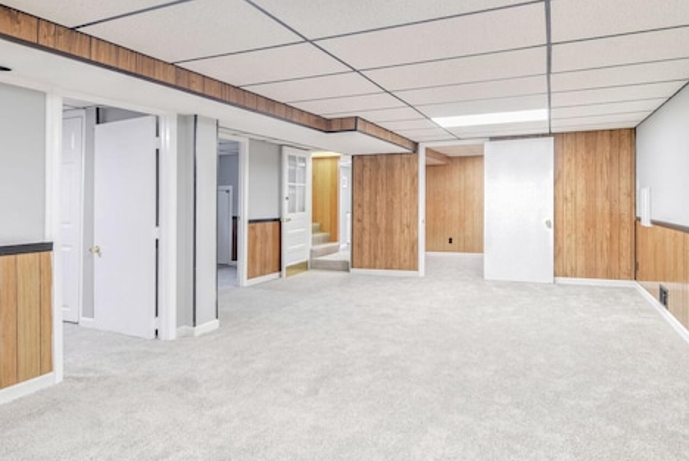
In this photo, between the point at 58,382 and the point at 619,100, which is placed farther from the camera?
the point at 619,100

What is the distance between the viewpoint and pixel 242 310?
5.20 meters

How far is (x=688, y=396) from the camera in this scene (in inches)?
99.8

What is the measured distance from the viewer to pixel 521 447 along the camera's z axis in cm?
212

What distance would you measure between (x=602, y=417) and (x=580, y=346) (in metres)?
1.28

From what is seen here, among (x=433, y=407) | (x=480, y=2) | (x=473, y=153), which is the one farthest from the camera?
(x=473, y=153)

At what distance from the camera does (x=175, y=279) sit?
422 centimetres

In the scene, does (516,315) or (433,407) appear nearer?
(433,407)

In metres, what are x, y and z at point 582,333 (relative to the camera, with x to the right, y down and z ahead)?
(2.19, 0.94, 3.86)

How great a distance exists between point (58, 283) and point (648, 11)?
404 cm

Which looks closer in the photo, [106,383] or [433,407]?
[433,407]

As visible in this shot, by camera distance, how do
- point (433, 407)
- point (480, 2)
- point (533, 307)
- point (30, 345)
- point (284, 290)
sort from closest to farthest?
1. point (480, 2)
2. point (433, 407)
3. point (30, 345)
4. point (533, 307)
5. point (284, 290)

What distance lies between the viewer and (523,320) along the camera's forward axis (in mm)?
4373

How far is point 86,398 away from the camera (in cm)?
297

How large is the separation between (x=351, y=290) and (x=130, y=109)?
3486 millimetres

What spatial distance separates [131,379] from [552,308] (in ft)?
13.6

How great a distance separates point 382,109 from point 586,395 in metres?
3.21

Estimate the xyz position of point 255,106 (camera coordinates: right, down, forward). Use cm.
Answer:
(-78, -111, 399)

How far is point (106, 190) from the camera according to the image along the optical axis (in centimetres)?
441

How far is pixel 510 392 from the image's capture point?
2.73m

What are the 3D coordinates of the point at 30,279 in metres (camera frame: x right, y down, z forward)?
(-2.06, 0.32, 3.14)

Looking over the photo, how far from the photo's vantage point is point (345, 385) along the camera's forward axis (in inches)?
116

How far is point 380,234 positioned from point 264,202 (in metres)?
1.99
